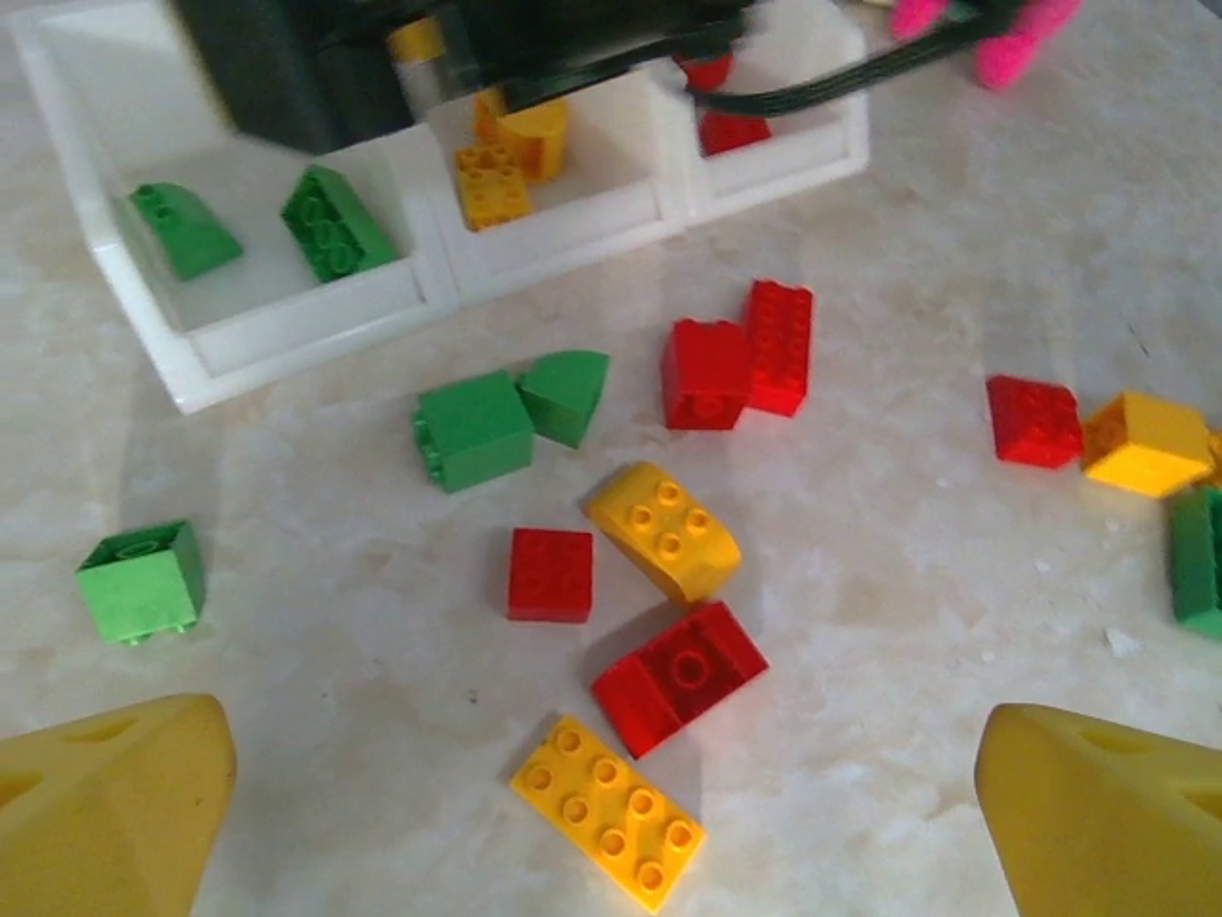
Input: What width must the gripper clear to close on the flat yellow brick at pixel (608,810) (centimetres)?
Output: 3.1 cm
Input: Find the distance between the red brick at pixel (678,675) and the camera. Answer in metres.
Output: 0.271 m
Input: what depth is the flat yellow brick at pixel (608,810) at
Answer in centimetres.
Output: 25.6 cm
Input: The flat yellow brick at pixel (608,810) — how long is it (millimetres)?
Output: 64 mm
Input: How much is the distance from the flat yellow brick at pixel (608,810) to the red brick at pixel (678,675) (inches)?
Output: 2.0 in
